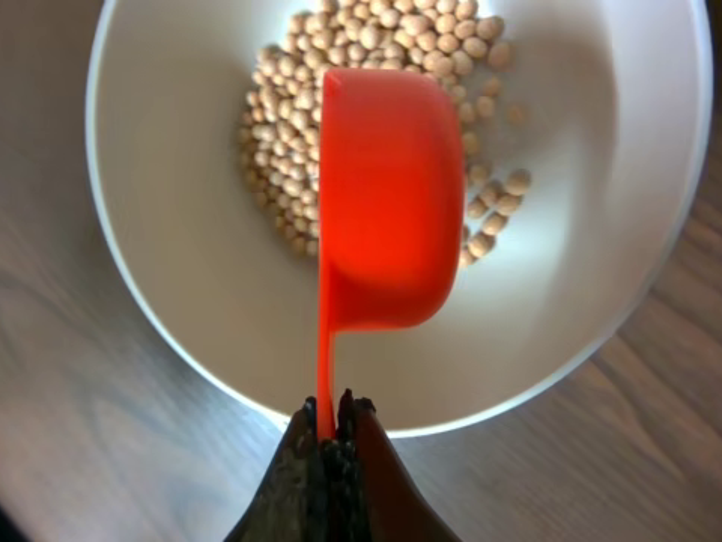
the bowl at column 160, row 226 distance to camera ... 169 mm
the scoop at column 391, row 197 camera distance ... 91 mm
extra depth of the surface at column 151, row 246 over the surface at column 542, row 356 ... 36 mm
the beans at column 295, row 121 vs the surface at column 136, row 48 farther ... The beans at column 295, row 121
